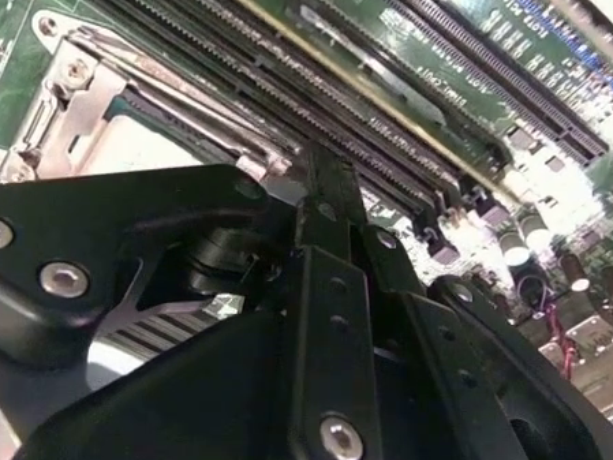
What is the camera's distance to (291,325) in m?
0.082

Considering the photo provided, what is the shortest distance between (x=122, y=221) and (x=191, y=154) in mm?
86

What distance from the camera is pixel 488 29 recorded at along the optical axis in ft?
0.480

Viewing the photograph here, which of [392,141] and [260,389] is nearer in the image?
[260,389]

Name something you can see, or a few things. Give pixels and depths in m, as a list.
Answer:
- cpu (152, 141): 0.165 m

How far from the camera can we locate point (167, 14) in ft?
0.481

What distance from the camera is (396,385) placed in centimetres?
8.8

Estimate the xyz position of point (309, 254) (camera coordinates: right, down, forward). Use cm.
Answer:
(0.0, 0.4, 9.7)

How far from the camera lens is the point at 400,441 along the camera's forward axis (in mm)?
77

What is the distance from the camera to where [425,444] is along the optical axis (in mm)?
79

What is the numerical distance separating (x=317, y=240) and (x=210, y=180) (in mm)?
25

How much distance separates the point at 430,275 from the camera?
0.204m

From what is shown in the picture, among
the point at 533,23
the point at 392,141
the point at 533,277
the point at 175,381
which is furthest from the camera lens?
the point at 533,277

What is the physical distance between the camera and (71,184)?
0.086m

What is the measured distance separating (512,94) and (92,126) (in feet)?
0.406

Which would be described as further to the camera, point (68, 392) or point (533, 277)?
point (533, 277)

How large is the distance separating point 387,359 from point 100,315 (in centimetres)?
4.9

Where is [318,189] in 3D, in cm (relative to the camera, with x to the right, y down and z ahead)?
(0.3, -1.0, 13.7)
